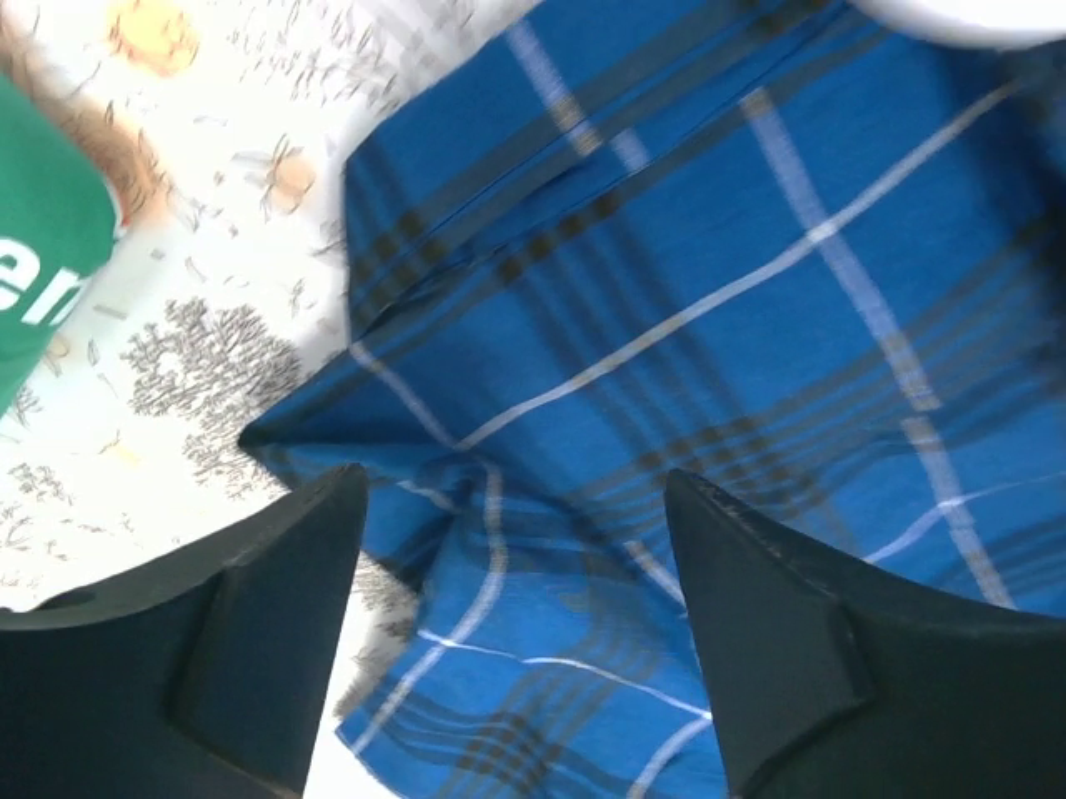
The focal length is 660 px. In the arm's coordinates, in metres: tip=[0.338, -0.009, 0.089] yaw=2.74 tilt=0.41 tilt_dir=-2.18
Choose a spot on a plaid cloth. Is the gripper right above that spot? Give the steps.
Plaid cloth: pixel (735, 242)
Where the gripper would land: (500, 382)
Gap right in the picture ≈ 0.063 m
Gap up in the picture ≈ 0.043 m
Picture right, in the arm's axes = (cos(yaw), sin(yaw)) = (cos(2.74), sin(2.74)) = (-0.920, 0.391)
Picture up, in the arm's axes = (-sin(yaw), cos(yaw)) = (-0.391, -0.920)
Move = gap right × picture right + gap up × picture up = 0.063 × (-0.920, 0.391) + 0.043 × (-0.391, -0.920) = (-0.075, -0.015) m
New position = tip + move = (0.338, -0.009) + (-0.075, -0.015) = (0.263, -0.024) m
Length of the move = √((-0.075)² + (-0.015)²) = 0.076 m
Lined up (within 0.02 m)? 0.076 ≥ 0.02, so no
